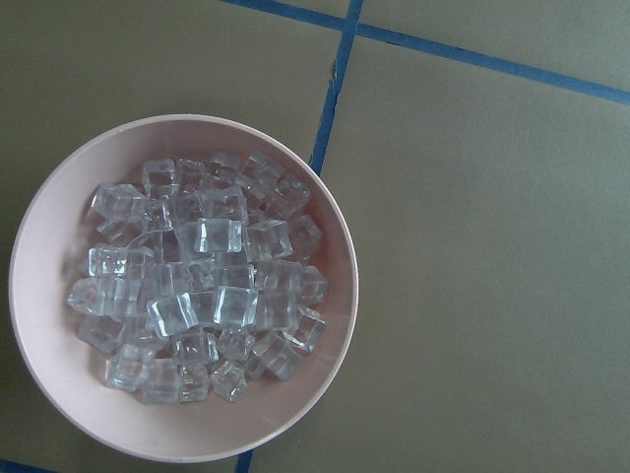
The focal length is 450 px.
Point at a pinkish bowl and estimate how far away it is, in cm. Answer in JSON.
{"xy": [215, 429], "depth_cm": 30.1}
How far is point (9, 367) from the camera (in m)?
0.357
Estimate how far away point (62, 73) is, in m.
0.358
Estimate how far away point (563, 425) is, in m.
0.368
